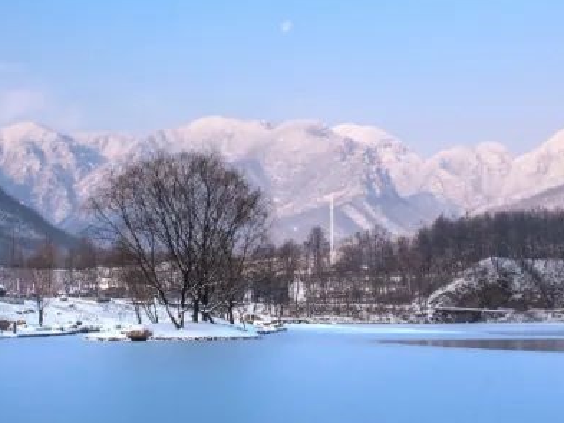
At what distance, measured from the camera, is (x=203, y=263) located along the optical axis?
5641cm

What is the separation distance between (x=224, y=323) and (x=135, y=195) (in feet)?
31.6

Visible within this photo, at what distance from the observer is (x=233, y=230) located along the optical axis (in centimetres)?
5802

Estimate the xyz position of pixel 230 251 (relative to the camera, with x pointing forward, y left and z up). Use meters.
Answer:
(58.71, 3.34, -2.53)

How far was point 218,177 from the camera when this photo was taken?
5679cm

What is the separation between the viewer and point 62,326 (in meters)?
67.6

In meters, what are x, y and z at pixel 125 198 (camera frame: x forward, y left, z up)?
(56.29, 9.59, 0.79)

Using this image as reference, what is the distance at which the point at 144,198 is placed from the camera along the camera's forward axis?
5664 cm

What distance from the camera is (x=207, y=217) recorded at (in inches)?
2237

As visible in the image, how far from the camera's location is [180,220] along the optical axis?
2224 inches

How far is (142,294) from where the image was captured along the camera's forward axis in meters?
62.6

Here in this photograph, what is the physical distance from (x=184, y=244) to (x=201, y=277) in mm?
2396

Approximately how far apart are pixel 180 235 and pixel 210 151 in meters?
7.82

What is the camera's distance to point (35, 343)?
1809 inches

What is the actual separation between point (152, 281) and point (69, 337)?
5975mm

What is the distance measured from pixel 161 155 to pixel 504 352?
27888 millimetres

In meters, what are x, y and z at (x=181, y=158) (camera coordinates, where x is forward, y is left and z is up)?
(58.12, 6.37, 3.32)

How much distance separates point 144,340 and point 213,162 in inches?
571
